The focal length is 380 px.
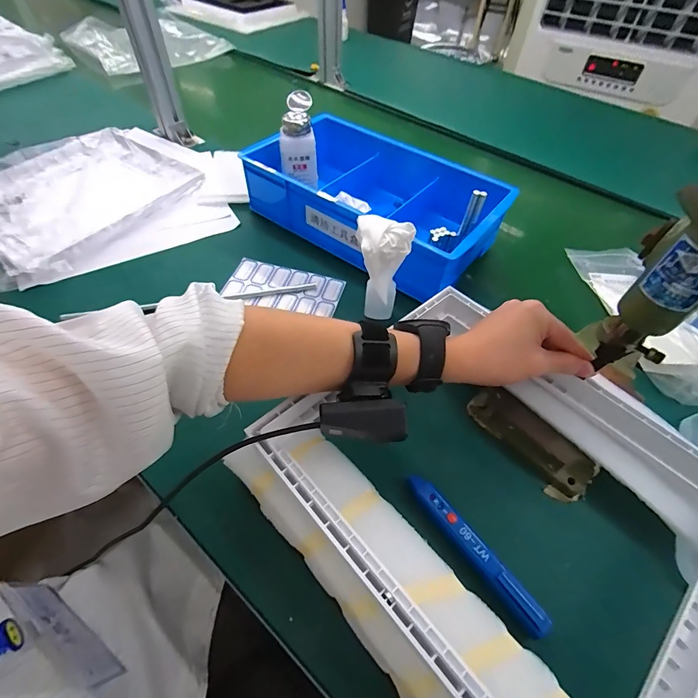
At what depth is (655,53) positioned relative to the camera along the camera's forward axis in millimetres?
927

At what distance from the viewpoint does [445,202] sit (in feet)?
1.86

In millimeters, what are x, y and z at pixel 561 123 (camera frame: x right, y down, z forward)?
(620, -658, 1098)

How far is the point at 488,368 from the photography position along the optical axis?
0.31m

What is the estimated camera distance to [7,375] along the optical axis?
0.19 m

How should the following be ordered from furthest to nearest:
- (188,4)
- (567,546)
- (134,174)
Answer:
1. (188,4)
2. (134,174)
3. (567,546)

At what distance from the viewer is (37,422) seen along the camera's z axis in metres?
0.19

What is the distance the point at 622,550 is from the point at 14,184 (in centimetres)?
92.0

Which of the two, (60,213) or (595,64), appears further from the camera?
(595,64)

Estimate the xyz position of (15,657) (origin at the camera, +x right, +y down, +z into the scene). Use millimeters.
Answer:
(-198, 183, 223)

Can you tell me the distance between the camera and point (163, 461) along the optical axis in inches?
13.44

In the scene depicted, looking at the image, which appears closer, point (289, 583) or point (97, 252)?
point (289, 583)

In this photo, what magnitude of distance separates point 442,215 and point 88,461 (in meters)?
0.54

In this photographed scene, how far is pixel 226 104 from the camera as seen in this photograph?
109.3 centimetres

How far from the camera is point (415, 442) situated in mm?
379

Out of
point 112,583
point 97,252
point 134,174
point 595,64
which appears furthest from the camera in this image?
point 595,64

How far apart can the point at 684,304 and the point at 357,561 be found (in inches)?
10.93

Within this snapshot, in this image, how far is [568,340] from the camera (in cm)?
32.7

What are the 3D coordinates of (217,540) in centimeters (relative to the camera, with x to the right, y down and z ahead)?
(-11.1, 16.2, 31.8)

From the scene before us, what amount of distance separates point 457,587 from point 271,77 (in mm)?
1229

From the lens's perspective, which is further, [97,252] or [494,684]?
[97,252]

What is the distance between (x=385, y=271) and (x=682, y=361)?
34.5cm

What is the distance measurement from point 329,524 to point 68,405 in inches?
7.15
